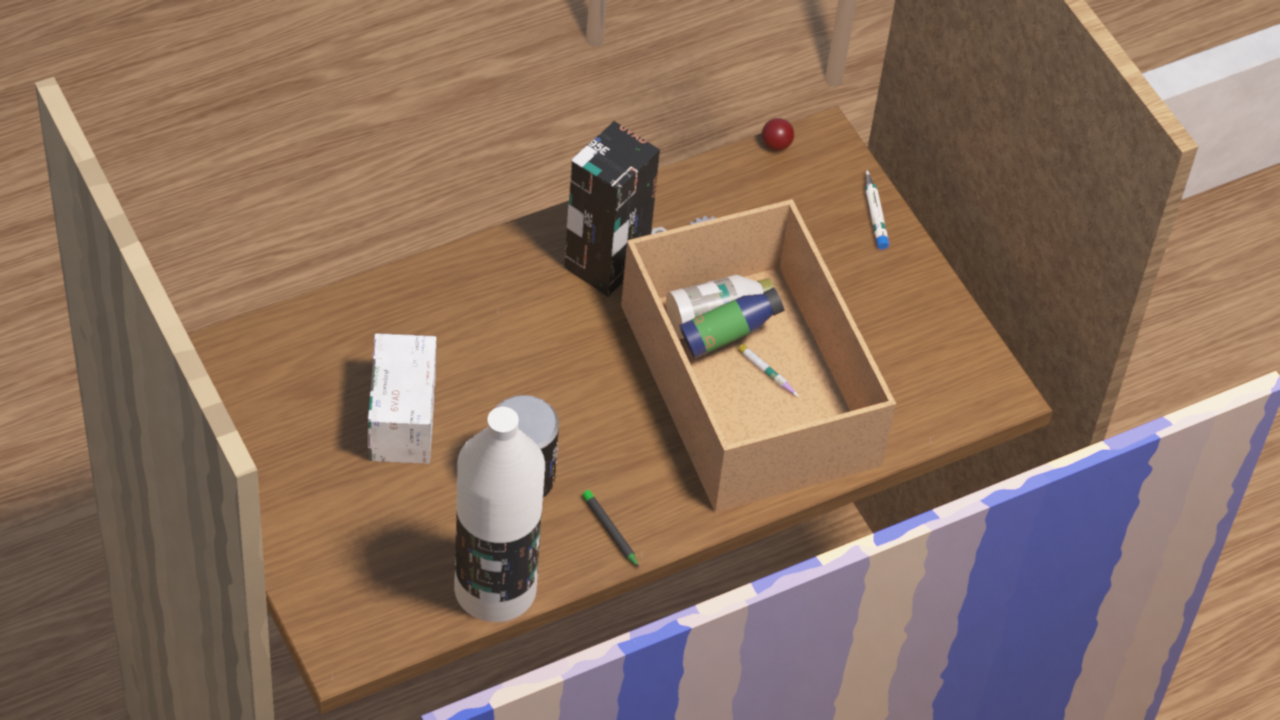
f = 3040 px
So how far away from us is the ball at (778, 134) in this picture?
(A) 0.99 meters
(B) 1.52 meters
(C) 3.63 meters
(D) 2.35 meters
(C) 3.63 meters

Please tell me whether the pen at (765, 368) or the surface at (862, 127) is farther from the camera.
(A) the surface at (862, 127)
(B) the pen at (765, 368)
(A) the surface at (862, 127)

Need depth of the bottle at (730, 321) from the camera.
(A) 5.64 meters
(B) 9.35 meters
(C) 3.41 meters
(C) 3.41 meters

